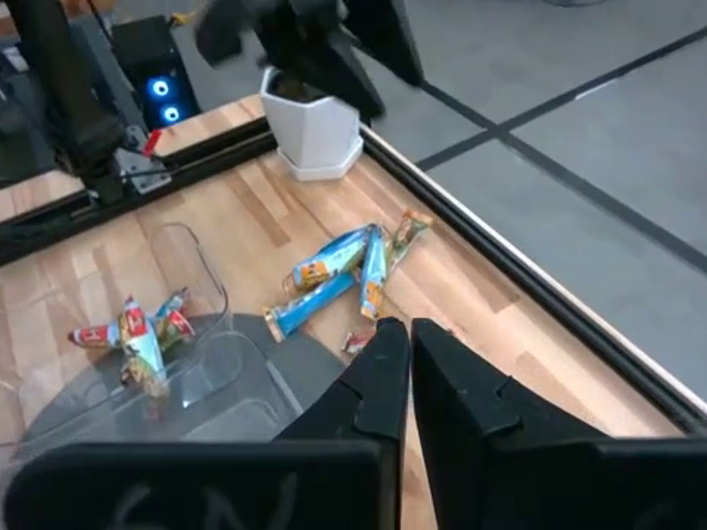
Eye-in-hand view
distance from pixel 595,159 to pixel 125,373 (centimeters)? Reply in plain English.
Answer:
roughly 202 cm
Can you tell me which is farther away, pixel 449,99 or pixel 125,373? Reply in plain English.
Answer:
Probably pixel 449,99.
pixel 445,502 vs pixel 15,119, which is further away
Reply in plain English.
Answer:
Pixel 15,119 lies farther out.
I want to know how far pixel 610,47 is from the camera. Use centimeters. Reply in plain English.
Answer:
About 257 cm from the camera.
